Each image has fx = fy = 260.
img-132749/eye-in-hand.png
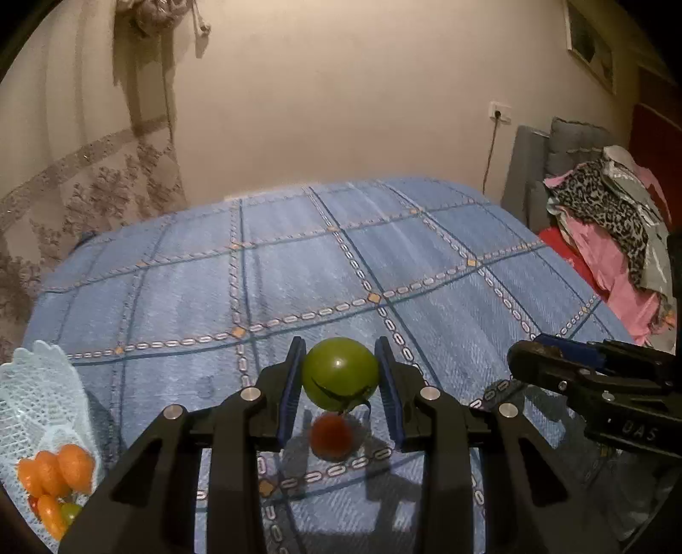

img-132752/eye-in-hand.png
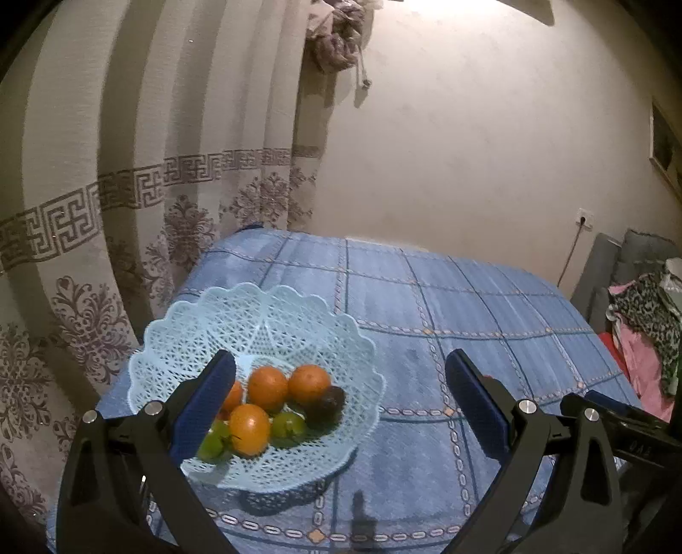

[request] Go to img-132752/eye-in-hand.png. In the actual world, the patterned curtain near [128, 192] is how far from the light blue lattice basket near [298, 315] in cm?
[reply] Approx. 25.9 cm
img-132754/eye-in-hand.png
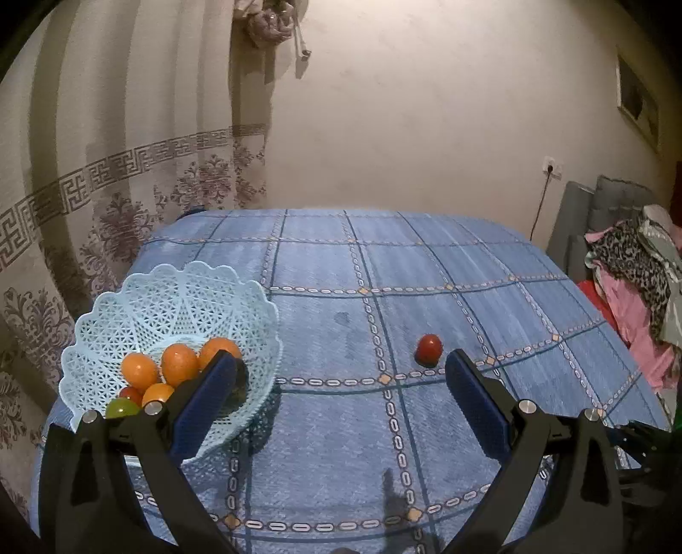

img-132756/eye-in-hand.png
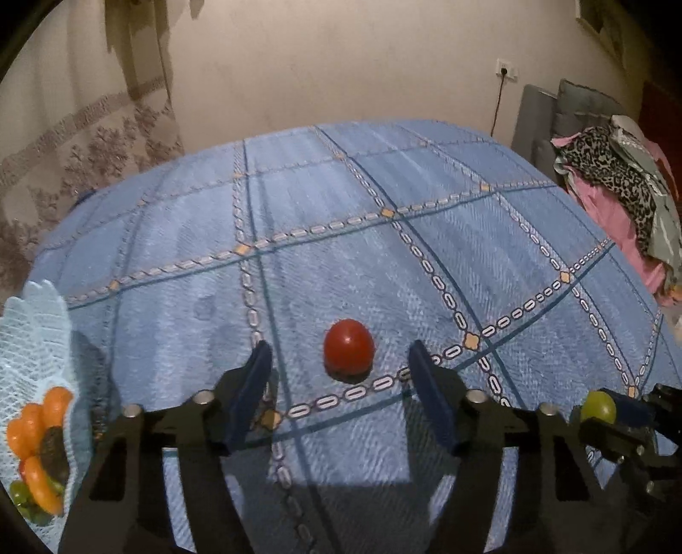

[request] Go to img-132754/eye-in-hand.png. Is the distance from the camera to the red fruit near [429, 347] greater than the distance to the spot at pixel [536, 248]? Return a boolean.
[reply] False
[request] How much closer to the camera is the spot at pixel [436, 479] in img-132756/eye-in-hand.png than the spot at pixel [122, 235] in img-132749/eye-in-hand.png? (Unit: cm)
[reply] 23.6 cm
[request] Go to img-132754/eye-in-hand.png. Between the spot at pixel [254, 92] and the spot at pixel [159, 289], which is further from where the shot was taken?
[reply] The spot at pixel [254, 92]
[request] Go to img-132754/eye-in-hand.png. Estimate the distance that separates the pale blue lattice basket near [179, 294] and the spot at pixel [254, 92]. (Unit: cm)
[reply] Approx. 100.7 cm
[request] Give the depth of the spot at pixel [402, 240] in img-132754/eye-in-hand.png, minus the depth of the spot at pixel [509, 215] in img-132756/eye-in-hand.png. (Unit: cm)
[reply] 23.7 cm
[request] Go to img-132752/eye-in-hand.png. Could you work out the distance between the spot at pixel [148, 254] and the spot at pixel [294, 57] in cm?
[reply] Approx. 66.0 cm
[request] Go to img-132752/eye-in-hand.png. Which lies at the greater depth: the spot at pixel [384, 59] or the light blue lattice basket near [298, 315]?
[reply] The spot at pixel [384, 59]
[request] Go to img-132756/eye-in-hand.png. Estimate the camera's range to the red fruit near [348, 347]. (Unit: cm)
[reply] Approx. 12.5 cm
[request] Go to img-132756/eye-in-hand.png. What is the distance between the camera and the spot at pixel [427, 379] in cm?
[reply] Approx. 8.9 cm
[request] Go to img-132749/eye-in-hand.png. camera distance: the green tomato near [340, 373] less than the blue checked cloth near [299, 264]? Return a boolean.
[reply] True
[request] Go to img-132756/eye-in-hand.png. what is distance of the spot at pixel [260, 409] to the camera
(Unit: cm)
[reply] Approx. 12.3 cm
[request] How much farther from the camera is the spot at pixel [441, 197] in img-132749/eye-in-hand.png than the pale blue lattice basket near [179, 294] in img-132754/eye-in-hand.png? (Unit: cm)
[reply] 15.7 cm
